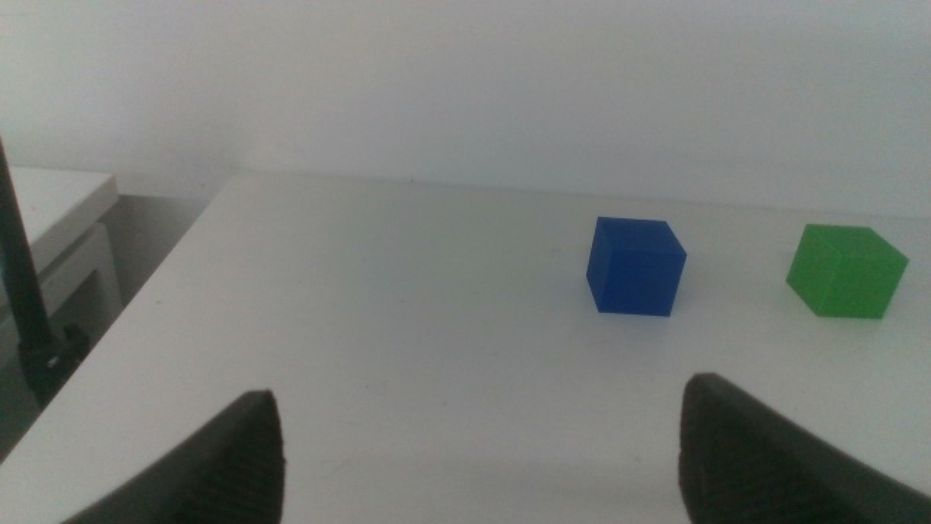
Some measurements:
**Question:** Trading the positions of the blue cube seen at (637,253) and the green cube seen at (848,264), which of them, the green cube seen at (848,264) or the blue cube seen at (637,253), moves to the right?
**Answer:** the blue cube

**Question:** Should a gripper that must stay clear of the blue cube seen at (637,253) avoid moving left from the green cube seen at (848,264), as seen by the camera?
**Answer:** yes

